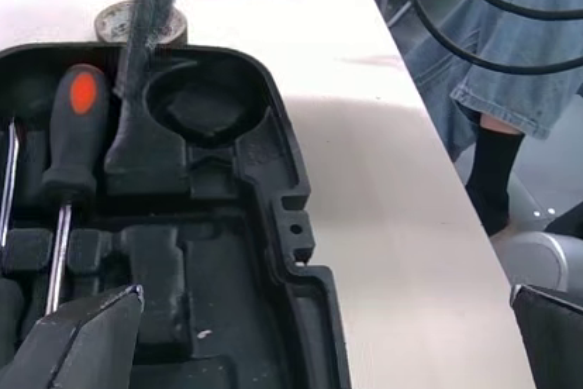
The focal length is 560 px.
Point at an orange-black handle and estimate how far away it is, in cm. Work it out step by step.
Location: (79, 119)
Opposite edges: (51, 133), (104, 140)
Size in the image = √((104 - 51)² + (140 - 133)²) = 53 px
Actual size ≈ 2.3 cm
Distance from the camera = focal length · actual size / size in the image = 560 · 2.3 / 53 = 24.3 cm
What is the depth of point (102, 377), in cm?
8.0
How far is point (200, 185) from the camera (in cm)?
24.3
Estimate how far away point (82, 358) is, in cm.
7.3
